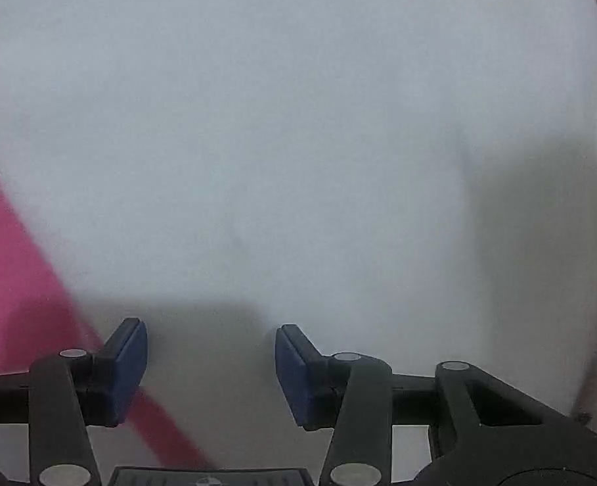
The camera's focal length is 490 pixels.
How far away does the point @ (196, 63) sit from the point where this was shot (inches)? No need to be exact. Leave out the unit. 7
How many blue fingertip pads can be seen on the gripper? There are two blue fingertip pads.
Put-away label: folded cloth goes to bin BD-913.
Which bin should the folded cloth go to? The folded cloth should go to bin BD-913.
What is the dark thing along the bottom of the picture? It is a robot gripper with two jointed fingers.
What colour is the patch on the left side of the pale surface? Bright pink
